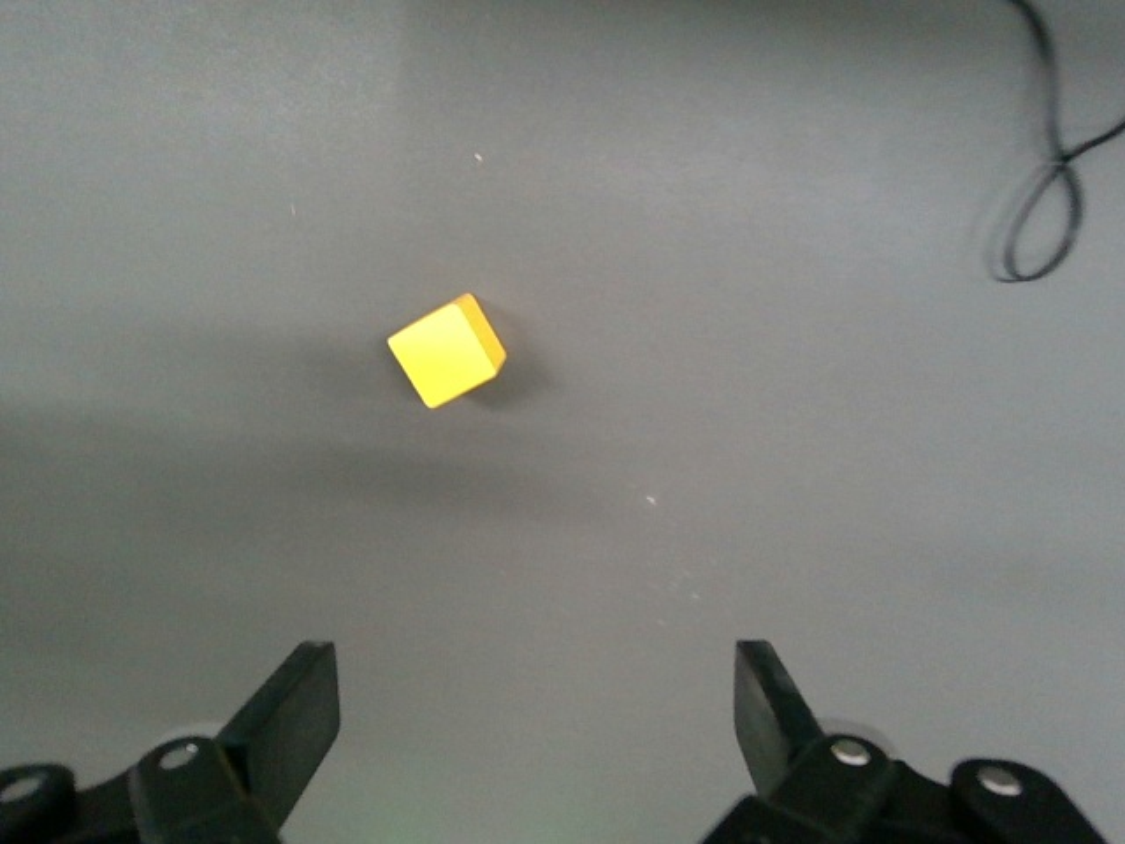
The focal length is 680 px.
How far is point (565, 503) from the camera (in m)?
0.494
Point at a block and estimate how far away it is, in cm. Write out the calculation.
Pixel: (445, 350)
Edge pixels: (407, 377), (492, 328)
Apparent size = sqrt((492 - 407)**2 + (377 - 328)**2) = 98 px
True size ~ 6.4 cm
Distance from the camera = focal length * true size / apparent size = 680 * 6.4 / 98 = 44.4 cm
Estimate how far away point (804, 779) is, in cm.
9.8
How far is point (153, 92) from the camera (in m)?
0.421
